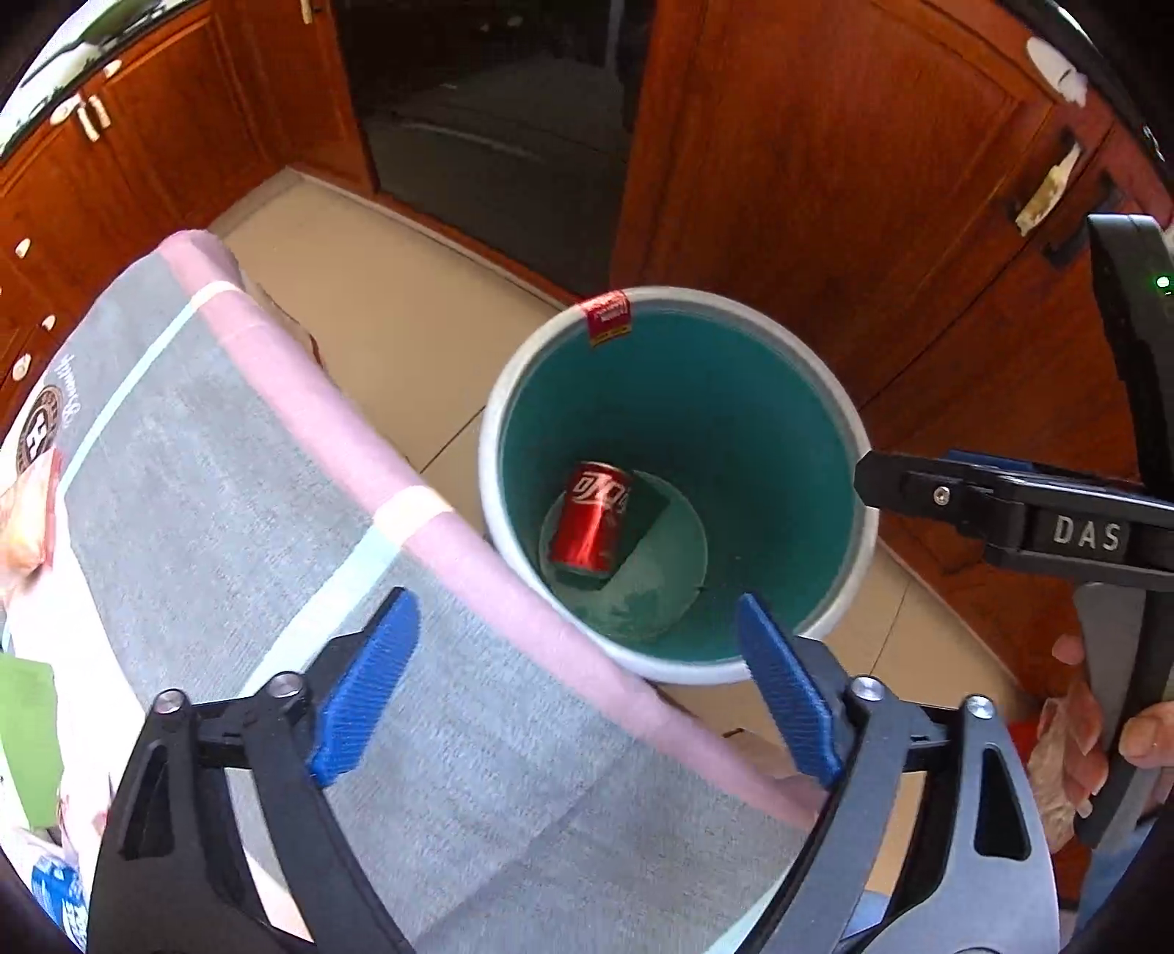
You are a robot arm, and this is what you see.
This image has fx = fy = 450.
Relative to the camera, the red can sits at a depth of 37.7 cm.
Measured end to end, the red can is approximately 9.8 cm.
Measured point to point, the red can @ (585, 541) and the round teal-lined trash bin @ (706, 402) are 15.4 cm apart.
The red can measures 5.3 cm across.
